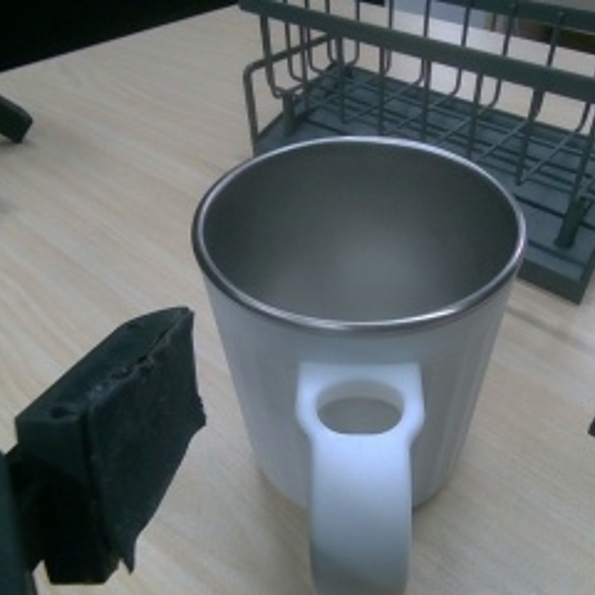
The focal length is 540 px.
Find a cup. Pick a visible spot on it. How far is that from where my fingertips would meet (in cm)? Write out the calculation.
Where the fingertips would meet: pixel (393, 328), depth: about 11.2 cm
Cup: pixel (360, 239), depth: about 19.3 cm
Forward = object depth - fingertip depth = 19.3 - 11.2 = 8.1 cm
Right of the fingertips: about -0.5 cm
Down from the fingertips: about -2.7 cm
Straight-line distance = sqrt(forward^2 + right^2 + down^2) = sqrt(8.1^2 + (-0.5)^2 + (-2.7)^2) = 8.6 cm
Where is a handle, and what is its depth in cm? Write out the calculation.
Pixel: (345, 506)
Edge pixels: (311, 478), (410, 478)
Apparent size = 410 - 311 = 99 px
True size: about 1.9 cm
Distance = focal length * true size / apparent size = 540 * 1.9 / 99 = 10.4 cm
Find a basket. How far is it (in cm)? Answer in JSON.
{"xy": [566, 135], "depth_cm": 30.1}
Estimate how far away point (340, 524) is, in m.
0.098
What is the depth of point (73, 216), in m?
0.319
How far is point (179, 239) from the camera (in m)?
0.303
